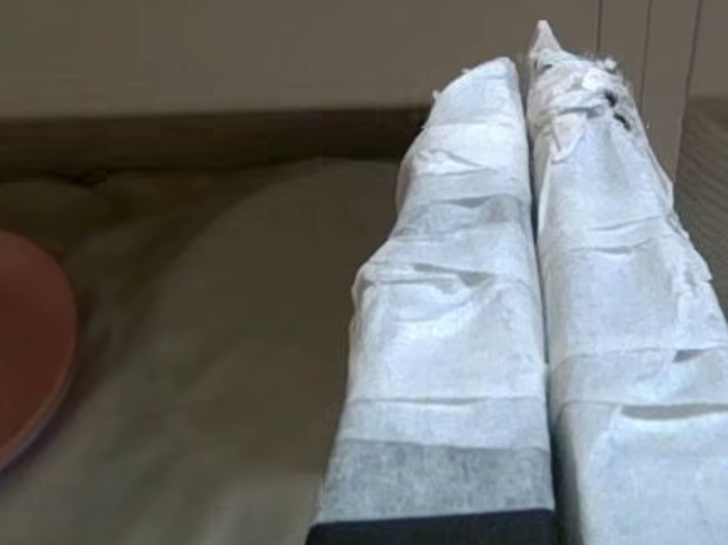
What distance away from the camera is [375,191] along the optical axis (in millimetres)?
729

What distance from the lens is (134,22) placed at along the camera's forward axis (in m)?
0.313

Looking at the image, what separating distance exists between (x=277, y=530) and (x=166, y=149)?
12.46 inches

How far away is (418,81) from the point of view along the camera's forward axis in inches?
12.62

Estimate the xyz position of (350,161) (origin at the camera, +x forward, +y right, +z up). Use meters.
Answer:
(0.747, -0.008, 0.078)

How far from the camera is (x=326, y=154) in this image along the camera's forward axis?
815 mm

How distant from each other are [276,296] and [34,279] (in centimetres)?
15.1

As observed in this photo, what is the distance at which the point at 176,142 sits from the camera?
79.7cm

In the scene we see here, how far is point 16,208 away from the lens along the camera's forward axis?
0.806 m

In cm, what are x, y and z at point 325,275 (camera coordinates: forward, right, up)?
(69.8, -2.3, -0.1)

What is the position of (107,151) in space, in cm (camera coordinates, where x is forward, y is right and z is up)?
(81.6, -18.9, 9.2)

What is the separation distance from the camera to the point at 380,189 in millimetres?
729

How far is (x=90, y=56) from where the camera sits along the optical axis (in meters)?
0.325

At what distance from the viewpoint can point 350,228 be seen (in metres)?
0.716
